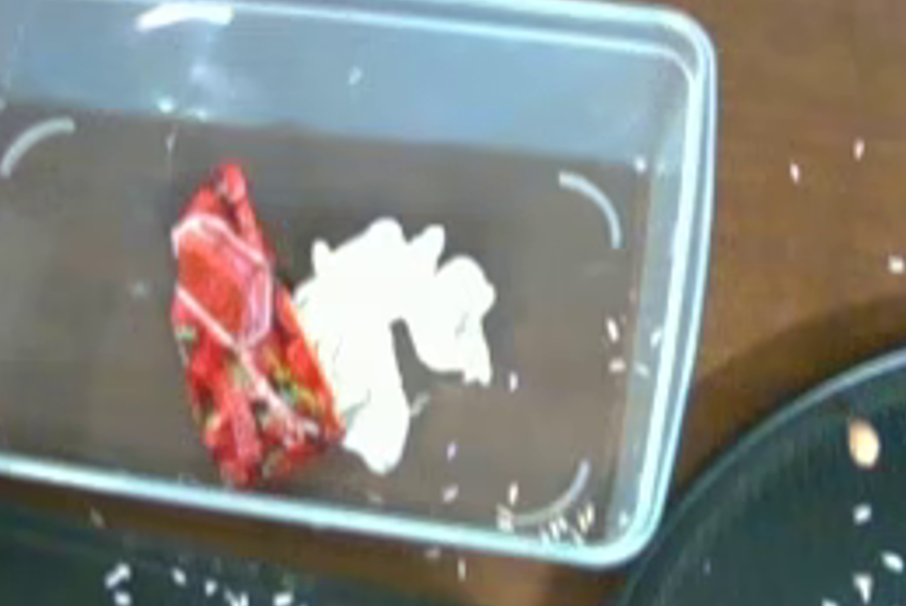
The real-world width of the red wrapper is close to 0.050m.
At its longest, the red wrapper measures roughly 0.115m.
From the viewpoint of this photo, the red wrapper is 0.453m away.
